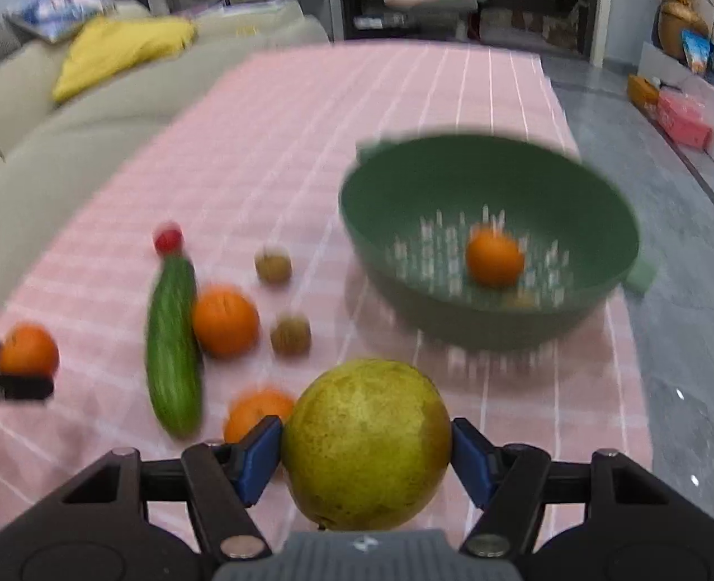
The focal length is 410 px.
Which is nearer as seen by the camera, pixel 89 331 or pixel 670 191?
pixel 89 331

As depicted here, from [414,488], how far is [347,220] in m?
0.168

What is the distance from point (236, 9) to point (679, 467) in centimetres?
191.0

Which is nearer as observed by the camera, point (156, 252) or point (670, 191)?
point (156, 252)

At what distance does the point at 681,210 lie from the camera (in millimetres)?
1054

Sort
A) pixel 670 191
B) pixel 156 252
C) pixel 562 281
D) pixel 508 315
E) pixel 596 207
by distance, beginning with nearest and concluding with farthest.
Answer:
pixel 508 315 → pixel 596 207 → pixel 562 281 → pixel 156 252 → pixel 670 191

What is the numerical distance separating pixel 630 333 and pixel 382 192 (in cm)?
21.9

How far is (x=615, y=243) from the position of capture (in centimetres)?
24.5

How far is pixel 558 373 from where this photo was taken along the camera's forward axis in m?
0.252

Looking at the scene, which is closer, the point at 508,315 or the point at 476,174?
the point at 508,315

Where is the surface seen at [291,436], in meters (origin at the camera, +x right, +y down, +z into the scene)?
(-0.020, 0.043, 0.120)

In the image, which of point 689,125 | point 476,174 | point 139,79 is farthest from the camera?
point 689,125

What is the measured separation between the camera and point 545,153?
30.3cm

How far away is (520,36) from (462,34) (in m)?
1.222

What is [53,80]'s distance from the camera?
0.969m

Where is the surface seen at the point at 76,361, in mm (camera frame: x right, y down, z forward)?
(-236, 54, 293)

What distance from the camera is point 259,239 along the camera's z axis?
1.219ft

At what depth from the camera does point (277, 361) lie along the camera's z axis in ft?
0.911

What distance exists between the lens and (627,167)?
123.5 cm

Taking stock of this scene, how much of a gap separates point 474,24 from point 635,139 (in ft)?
3.654

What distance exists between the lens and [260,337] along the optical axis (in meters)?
0.294

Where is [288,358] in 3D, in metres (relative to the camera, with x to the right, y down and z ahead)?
(-0.046, 0.045, 0.279)

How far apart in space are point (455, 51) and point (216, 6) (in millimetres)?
1226
